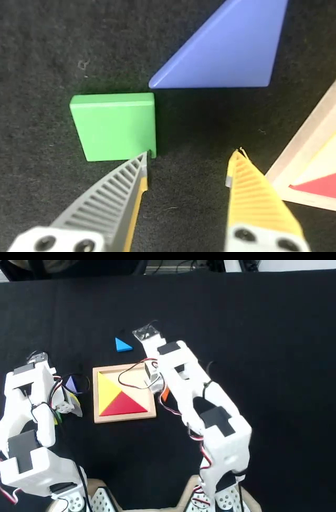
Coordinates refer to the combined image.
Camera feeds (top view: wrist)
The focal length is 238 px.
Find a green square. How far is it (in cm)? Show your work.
Pixel: (113, 126)
Endpoints: (76, 128), (155, 125)
Size in pixels = √((155 − 76)² + (128 − 125)²) = 79 px
True size ≈ 3.6 cm
Distance = focal length × true size / size in pixels = 238 × 3.6 / 79 = 10.8 cm
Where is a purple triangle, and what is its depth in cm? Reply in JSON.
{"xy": [231, 50], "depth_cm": 8.8}
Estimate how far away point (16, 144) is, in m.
0.125
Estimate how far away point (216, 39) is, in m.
0.086
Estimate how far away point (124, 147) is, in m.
0.116
